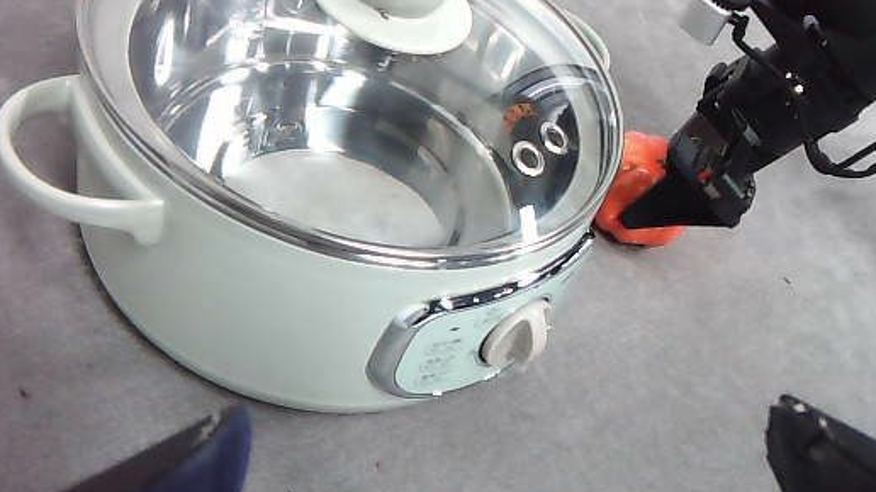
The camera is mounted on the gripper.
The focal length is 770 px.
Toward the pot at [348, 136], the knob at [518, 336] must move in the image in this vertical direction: up.
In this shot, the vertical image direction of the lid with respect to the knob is up.
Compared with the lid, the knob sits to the right in the photo.
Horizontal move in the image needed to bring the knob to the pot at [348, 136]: left.
